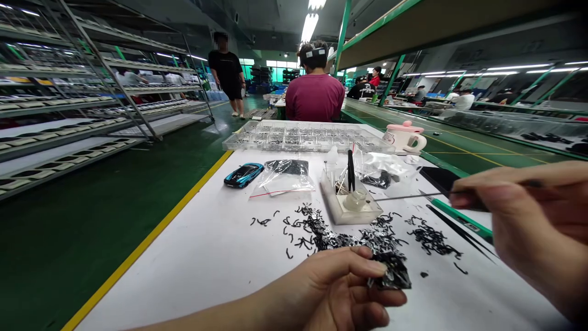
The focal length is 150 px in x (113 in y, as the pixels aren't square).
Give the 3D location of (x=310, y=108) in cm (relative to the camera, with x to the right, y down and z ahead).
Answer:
(7.1, -51.4, 99.2)

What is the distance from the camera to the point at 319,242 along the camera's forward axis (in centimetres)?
19.6

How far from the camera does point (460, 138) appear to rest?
0.747 m

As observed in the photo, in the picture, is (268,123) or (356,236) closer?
(356,236)

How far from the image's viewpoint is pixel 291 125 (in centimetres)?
65.3

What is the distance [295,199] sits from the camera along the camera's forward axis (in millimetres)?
267

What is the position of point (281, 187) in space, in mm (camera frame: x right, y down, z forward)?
(-38, 58, 289)

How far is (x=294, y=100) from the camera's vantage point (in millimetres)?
1005

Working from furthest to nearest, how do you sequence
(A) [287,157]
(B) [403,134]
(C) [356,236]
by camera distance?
1. (B) [403,134]
2. (A) [287,157]
3. (C) [356,236]

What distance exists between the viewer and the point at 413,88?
20.889 feet

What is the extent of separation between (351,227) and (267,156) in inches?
11.91

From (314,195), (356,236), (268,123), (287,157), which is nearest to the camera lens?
(356,236)

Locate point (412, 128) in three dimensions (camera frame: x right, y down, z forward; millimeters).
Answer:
(359, -154, 465)

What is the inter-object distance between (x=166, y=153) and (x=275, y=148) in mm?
2000

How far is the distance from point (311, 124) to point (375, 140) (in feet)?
0.957

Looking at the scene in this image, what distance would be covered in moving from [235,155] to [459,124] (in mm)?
1434

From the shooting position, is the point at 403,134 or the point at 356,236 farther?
the point at 403,134

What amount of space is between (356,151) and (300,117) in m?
0.856

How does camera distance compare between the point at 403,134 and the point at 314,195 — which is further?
the point at 403,134

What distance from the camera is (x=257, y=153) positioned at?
0.427 metres

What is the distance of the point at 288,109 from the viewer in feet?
3.635

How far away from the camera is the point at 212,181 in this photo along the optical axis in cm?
29.7

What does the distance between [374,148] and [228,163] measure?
435 mm
